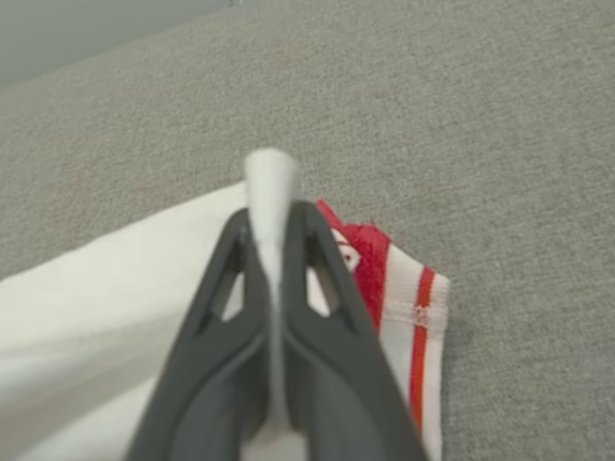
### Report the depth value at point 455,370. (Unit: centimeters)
19.6 centimeters.

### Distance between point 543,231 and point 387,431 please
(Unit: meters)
0.158 meters.

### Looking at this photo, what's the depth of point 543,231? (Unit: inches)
8.5 inches.

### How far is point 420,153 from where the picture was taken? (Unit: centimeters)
25.5 centimeters.

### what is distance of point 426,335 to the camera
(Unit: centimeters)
19.1 centimeters.

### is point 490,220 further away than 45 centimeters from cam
No.

